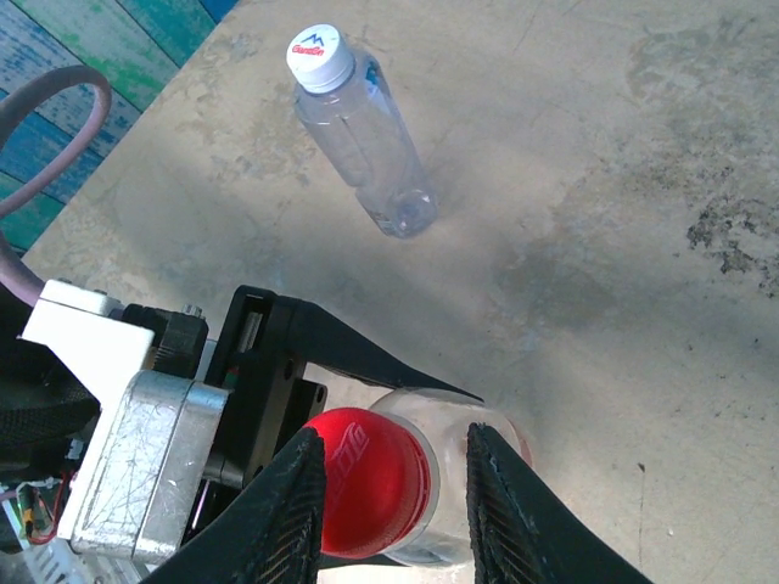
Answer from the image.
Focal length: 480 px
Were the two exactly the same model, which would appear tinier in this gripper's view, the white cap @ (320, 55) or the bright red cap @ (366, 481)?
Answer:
The white cap.
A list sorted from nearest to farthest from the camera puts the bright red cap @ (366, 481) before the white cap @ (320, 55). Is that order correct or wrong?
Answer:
Correct.
